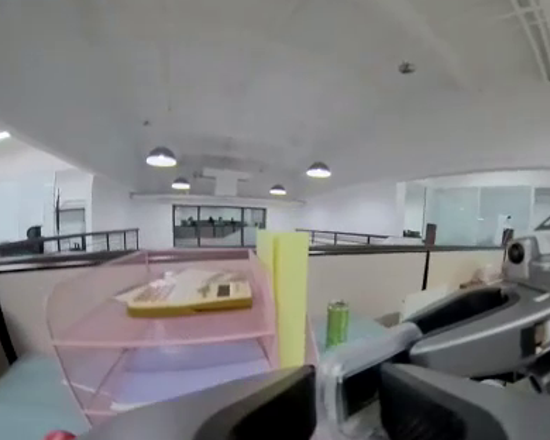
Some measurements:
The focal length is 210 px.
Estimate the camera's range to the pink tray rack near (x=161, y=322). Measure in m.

0.221 meters

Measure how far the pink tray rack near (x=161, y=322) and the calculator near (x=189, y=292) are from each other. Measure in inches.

2.0 inches

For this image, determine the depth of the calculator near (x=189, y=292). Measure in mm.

262 millimeters

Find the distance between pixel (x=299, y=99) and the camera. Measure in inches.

157.5 inches

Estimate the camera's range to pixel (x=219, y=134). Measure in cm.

552.7 centimeters

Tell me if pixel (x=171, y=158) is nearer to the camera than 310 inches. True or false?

true

